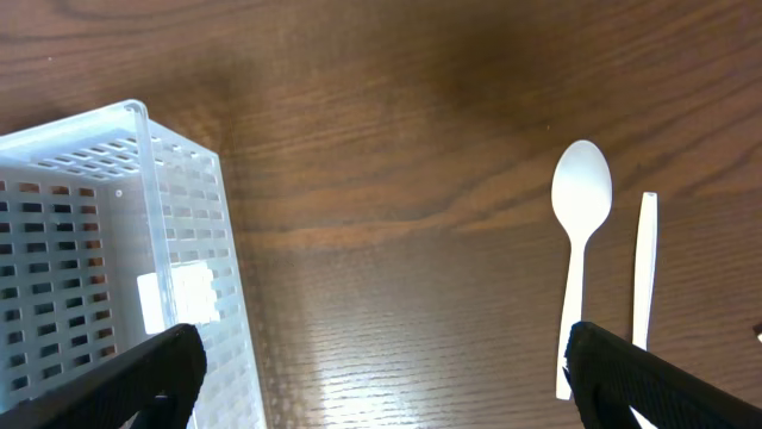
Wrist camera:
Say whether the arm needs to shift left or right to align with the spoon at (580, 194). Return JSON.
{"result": "right"}
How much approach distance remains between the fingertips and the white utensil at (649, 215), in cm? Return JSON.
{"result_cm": 15}
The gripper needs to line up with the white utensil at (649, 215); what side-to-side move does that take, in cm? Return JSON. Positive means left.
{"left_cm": -17}
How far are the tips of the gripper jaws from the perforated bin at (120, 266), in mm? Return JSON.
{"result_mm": 288}
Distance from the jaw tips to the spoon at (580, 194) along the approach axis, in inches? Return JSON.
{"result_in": 6}
